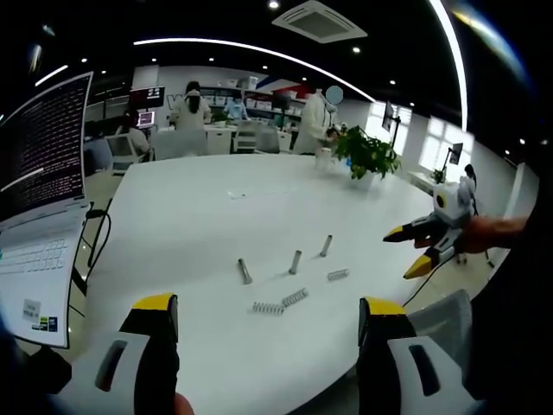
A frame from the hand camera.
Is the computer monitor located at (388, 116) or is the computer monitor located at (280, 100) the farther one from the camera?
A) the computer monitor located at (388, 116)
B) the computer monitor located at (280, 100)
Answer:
B
